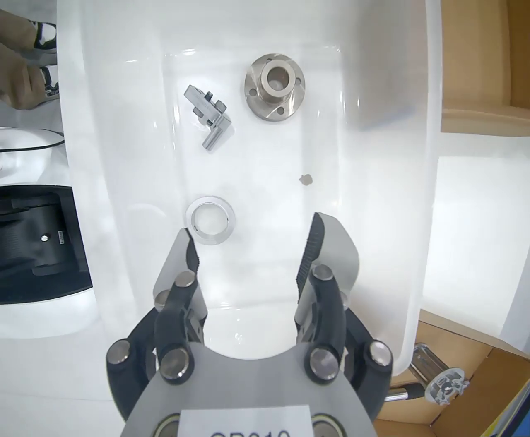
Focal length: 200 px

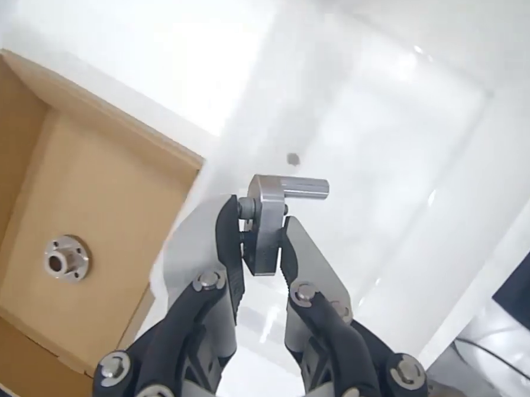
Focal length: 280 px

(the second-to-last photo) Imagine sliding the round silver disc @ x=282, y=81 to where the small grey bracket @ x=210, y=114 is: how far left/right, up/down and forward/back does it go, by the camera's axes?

left 64 mm, then down 28 mm, then forward 5 mm

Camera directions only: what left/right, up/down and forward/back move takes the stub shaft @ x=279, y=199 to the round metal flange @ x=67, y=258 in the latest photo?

left 212 mm, then down 49 mm, then forward 185 mm

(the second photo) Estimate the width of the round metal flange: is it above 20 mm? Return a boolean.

true

